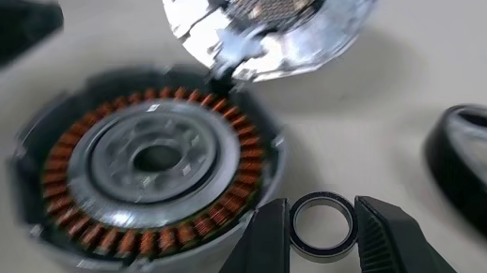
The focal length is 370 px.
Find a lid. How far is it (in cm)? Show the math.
Pixel: (259, 11)
Endpoints: (165, 12), (370, 12)
Apparent size = 370 − 165 = 205 px
Actual size ≈ 8.4 cm
Distance from the camera = focal length × actual size ÷ apparent size = 370 × 8.4 ÷ 205 = 15.2 cm
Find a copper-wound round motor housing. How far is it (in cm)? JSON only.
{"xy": [159, 252], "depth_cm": 11.4}
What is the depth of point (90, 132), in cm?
13.6
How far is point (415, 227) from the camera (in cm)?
7.6
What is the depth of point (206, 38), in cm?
15.3
